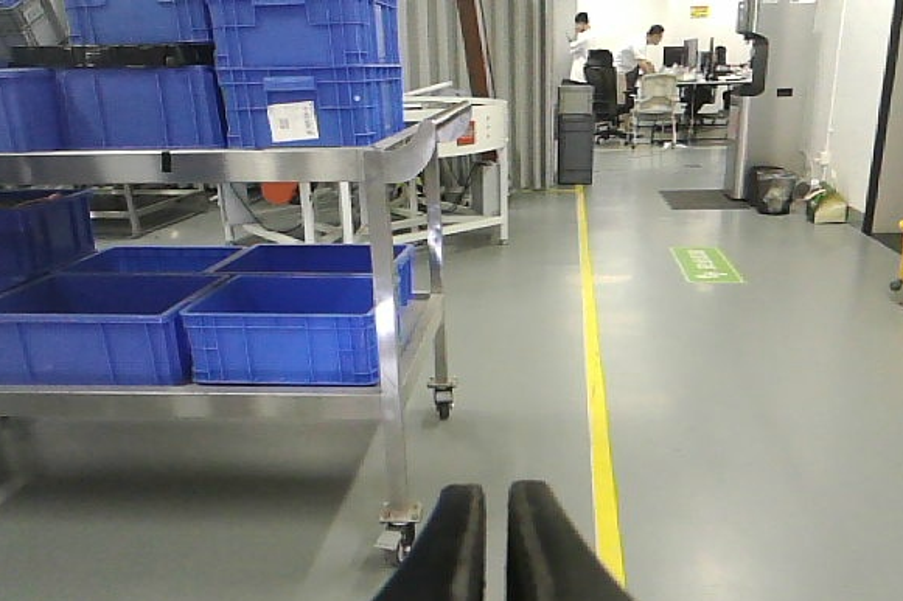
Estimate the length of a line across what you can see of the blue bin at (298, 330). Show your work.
True size ≈ 40.1 cm
Edge pixels: (187, 330), (375, 330)
Size in the image = 375 − 187 = 188 px
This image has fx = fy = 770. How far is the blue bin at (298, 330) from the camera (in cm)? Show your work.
Depth = focal length × true size / size in the image = 770 × 40.1 / 188 = 164.2 cm
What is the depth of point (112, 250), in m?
2.136
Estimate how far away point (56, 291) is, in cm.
194.6
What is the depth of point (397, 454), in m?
1.630
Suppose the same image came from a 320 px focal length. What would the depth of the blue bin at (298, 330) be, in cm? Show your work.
Depth = focal length × true size / size in the image = 320 × 40.1 / 188 = 68.3 cm
